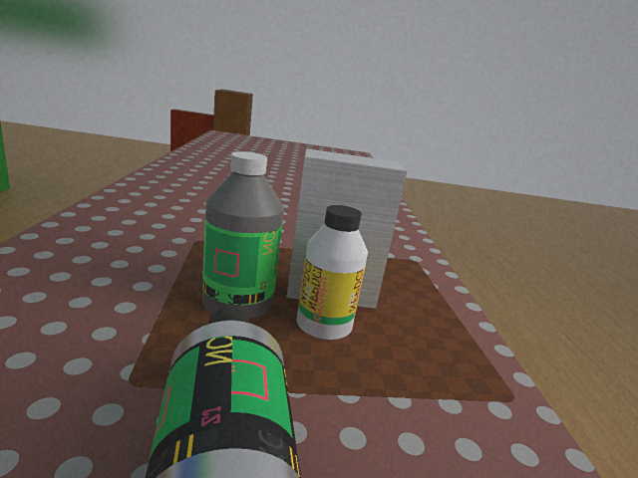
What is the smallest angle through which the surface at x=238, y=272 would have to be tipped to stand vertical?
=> About 0°
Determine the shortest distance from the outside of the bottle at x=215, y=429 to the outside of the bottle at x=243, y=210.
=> About 58 millimetres
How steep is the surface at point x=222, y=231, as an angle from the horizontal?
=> About 89°
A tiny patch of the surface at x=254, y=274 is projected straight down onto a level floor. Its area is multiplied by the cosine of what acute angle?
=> About 90°
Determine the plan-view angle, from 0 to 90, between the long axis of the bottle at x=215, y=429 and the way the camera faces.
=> About 14°
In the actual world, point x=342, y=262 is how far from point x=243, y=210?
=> About 91 millimetres
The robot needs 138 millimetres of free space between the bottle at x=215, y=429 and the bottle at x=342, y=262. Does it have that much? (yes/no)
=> No
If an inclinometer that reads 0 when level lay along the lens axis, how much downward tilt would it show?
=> About 22°
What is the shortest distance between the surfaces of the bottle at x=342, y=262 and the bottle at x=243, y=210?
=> About 27 millimetres
